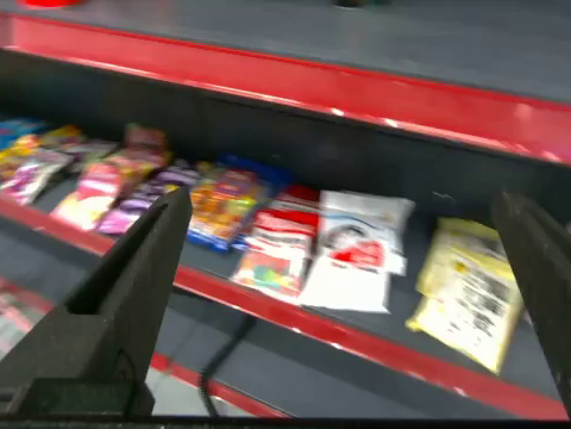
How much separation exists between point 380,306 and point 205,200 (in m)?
0.396

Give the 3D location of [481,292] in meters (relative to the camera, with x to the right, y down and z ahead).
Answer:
(0.318, 0.126, 0.614)

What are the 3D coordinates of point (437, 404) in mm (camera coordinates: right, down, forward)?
(362, 450, 905)

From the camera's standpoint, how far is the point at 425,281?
652 millimetres

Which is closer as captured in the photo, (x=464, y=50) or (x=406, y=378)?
(x=464, y=50)

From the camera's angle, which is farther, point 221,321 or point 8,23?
point 221,321

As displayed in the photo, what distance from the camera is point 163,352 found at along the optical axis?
1.054 meters

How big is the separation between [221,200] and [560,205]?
2.036 ft

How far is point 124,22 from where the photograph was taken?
44.6cm

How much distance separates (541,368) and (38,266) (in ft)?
4.343

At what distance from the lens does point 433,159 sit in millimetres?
700

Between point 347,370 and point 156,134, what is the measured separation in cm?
75.0

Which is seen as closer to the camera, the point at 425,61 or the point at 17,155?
the point at 425,61

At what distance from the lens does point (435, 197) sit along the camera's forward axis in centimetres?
74.8

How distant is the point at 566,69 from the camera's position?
311 millimetres

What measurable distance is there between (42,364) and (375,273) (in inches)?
23.94

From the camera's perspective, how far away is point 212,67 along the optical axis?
387 mm

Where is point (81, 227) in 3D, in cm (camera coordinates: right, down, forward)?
(-40.4, 2.5, 81.1)

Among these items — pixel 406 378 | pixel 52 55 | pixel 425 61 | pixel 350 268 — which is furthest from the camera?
pixel 406 378

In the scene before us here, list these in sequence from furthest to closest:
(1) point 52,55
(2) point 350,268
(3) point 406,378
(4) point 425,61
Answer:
(3) point 406,378 → (2) point 350,268 → (1) point 52,55 → (4) point 425,61

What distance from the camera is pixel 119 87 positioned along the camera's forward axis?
92.9 cm

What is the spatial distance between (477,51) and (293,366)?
85.7cm

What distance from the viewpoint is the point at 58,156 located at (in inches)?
37.23
